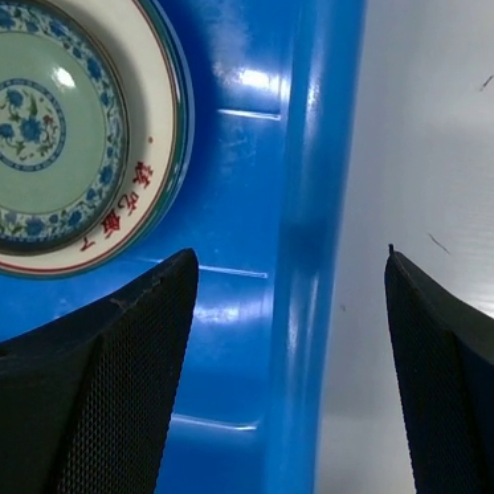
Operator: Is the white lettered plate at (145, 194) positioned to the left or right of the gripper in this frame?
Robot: Left.
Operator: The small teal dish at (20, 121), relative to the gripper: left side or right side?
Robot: Left.
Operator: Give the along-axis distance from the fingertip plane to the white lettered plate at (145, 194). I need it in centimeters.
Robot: 10.7 centimeters.
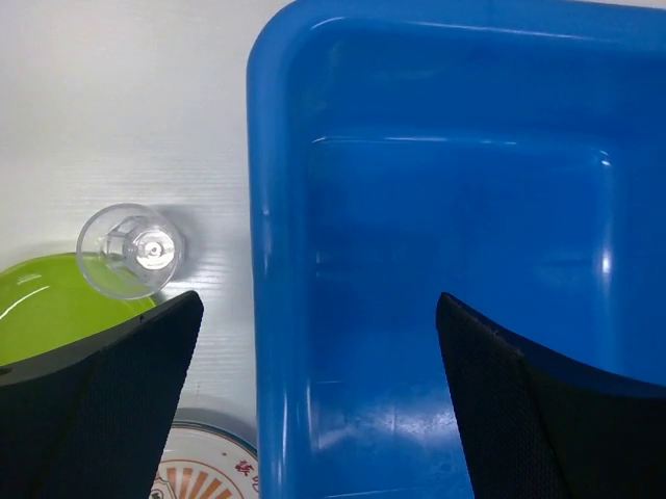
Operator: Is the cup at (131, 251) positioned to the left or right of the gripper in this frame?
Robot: Left.
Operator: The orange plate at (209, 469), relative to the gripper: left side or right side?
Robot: Left.
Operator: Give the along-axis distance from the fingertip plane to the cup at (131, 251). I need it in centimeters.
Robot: 12.5 centimeters.
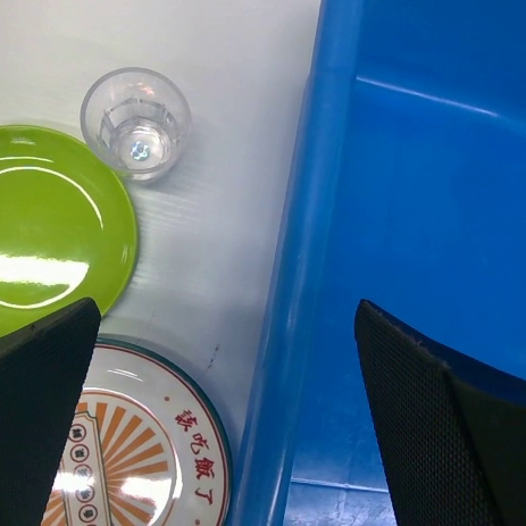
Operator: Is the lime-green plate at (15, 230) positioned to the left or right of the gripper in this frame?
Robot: Left.
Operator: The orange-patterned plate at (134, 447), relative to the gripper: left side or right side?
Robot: Left.
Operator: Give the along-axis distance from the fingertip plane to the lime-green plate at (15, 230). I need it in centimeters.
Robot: 12.7 centimeters.
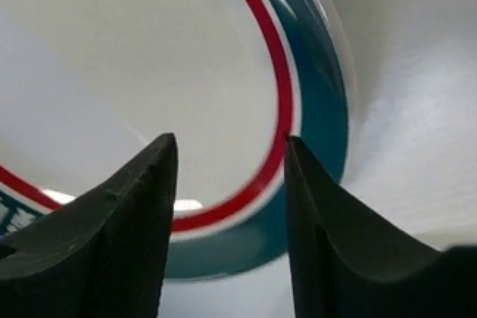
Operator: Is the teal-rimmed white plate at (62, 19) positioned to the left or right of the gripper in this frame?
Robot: Left.
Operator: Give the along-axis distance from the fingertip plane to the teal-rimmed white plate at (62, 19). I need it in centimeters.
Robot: 6.0 centimeters.
